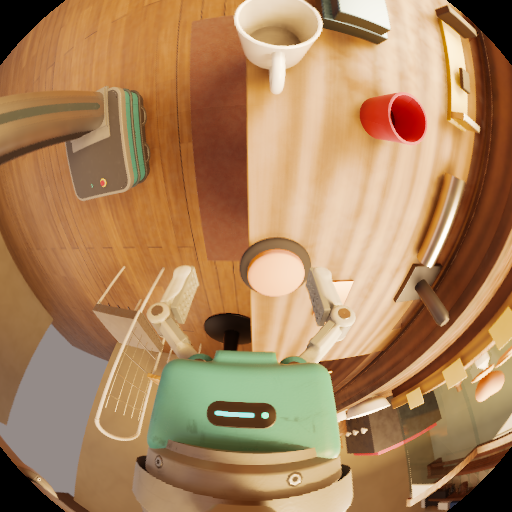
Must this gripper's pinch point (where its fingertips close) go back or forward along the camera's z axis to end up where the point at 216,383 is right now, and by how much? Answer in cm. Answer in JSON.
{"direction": "back", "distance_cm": 7.2}

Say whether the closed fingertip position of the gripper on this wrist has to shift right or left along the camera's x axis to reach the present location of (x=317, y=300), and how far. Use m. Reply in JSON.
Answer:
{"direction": "right", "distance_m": 0.036}

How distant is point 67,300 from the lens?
1.867 m

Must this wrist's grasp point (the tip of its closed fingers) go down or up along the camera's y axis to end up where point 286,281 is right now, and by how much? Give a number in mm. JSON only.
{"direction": "down", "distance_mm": 25}

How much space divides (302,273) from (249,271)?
76 mm

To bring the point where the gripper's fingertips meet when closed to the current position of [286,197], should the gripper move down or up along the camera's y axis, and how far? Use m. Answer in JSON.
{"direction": "up", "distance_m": 0.084}

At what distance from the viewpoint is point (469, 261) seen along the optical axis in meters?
0.217

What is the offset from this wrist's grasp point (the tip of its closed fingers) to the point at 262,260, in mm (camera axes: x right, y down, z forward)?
(11, -6, 137)

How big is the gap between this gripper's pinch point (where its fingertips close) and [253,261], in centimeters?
14.4

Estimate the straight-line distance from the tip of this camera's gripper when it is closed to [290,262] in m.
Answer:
0.145

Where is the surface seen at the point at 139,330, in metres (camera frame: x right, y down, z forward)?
(-0.778, 0.498, 1.055)

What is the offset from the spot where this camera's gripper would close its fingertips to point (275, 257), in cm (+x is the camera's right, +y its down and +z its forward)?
(2.8, -1.0, 13.3)

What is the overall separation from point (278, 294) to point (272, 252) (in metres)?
0.076

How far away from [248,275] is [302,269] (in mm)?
78

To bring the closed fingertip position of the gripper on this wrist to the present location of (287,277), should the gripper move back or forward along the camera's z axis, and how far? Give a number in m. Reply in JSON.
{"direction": "forward", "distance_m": 0.152}

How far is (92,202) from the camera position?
1.058 metres

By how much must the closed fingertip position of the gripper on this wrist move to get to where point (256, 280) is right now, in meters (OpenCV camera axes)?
(0.003, 0.023, 0.157)

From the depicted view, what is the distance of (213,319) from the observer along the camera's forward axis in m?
1.730

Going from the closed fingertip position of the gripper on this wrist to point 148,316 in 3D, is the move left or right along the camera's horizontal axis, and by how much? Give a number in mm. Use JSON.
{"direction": "left", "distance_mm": 50}

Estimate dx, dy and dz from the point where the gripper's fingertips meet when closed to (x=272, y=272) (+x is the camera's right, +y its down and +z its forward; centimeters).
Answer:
(2.6, 1.1, 14.7)
